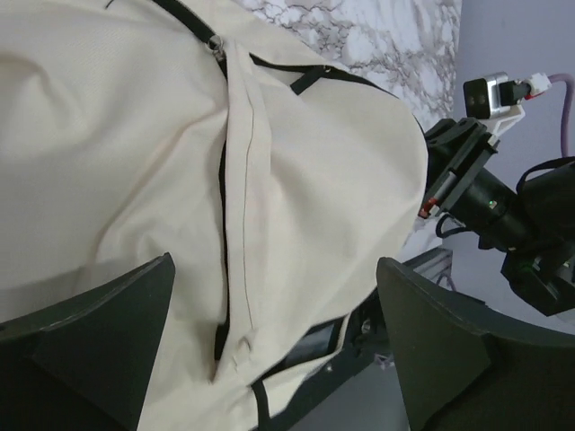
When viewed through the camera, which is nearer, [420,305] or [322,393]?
[420,305]

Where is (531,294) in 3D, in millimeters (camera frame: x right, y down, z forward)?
(254, 78, 367)

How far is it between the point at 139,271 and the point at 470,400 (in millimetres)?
104

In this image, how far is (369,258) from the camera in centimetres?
29.3

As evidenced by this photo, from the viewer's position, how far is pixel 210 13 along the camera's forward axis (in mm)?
258

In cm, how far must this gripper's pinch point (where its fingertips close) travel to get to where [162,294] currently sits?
4.6

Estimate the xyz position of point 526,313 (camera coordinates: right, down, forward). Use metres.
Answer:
(0.506, 0.202, 0.748)

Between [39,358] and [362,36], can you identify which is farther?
[362,36]

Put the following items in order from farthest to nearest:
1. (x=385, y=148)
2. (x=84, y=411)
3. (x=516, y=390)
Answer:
1. (x=385, y=148)
2. (x=84, y=411)
3. (x=516, y=390)

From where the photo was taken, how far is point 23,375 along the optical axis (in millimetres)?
65

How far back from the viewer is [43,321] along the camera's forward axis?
3.15 inches

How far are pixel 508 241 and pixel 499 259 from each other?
18.17 inches

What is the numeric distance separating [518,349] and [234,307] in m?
0.181

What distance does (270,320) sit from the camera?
25.3 cm

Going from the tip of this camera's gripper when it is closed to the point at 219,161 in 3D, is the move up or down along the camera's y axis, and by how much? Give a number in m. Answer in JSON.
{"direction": "up", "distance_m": 0.054}

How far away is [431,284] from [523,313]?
2.657 feet

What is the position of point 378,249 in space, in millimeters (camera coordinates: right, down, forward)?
(74, 24, 294)

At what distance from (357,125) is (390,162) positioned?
0.136ft

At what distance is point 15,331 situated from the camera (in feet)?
0.236

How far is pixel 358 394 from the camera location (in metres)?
0.580

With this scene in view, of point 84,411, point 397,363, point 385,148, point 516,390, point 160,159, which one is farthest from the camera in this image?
point 385,148

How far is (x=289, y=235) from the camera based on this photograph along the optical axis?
0.255m

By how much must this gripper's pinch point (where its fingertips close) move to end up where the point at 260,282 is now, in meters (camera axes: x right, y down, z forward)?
(-0.013, 0.023, 0.084)

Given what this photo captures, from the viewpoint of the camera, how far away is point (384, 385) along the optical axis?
2.165 feet

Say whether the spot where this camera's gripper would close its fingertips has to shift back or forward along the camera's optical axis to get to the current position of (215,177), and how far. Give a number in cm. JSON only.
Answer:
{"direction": "forward", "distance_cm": 6.0}

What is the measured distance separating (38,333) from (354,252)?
226 mm

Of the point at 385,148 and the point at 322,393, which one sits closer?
the point at 385,148
